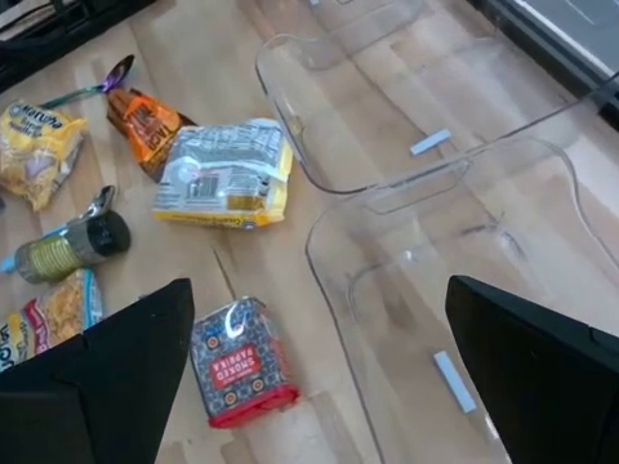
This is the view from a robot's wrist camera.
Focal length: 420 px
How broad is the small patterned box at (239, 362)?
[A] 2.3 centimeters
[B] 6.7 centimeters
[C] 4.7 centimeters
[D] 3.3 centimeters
B

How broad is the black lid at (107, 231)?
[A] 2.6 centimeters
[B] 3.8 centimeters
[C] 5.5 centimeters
B

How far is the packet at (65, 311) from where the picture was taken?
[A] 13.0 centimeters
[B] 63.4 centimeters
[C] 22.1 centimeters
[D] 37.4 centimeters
D

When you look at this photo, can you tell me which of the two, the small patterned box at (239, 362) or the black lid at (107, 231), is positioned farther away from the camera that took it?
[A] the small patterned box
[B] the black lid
B

